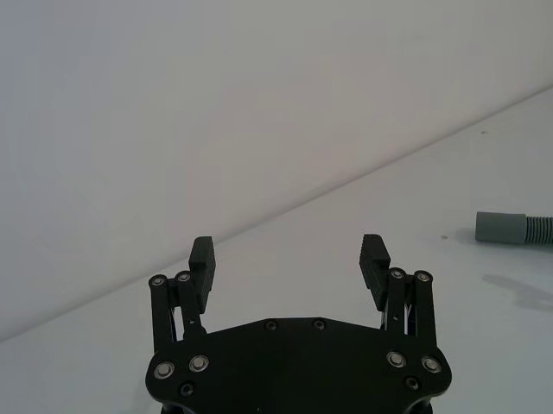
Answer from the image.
Can you tell me which is farther away, the surface at (225, 165) or the surface at (75, 359)? Reply in plain English. -> The surface at (225, 165) is more distant.
Note to self: check how much farther the surface at (131, 293) is from the camera than the surface at (19, 140). Reply in plain English. -> The surface at (131, 293) sits 3.3in further back.
Which one is more in the foreground, the surface at (470, 216) or the surface at (409, 161)? Reply in plain English. -> The surface at (470, 216) is nearer the lens.
How far from the surface at (19, 140) is the surface at (75, 359)? Reply in plain English. -> Roughly 7.4in in a straight line.
How far away does the surface at (430, 122) sit from the point where this was shot? Reply in plain English. -> About 18.5in.
